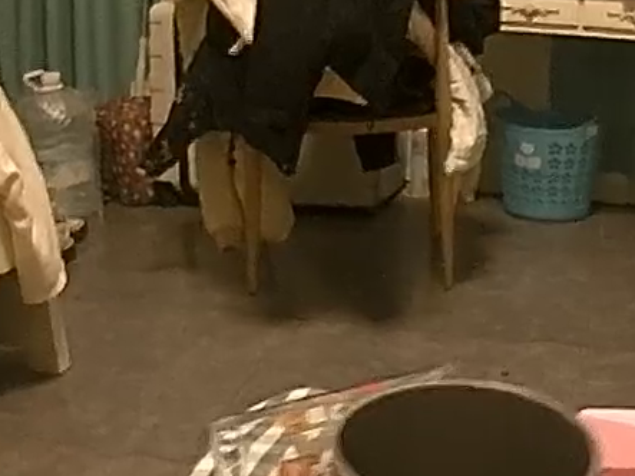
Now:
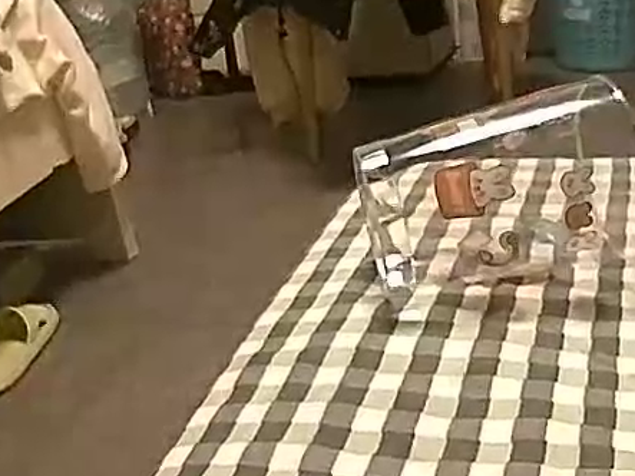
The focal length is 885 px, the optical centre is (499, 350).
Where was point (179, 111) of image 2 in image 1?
[129, 218]
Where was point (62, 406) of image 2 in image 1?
out of view
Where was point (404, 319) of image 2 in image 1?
out of view
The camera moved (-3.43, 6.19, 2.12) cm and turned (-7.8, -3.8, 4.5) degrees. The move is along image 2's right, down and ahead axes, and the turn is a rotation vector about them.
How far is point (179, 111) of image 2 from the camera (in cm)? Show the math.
Match in image 1: (129, 218)
Lens distortion: too large to triangulate
Estimated depth ≈ 242.5 cm
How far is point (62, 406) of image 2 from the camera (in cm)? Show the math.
Match in image 1: out of view, so can't triangulate
Estimated depth ≈ 117.7 cm
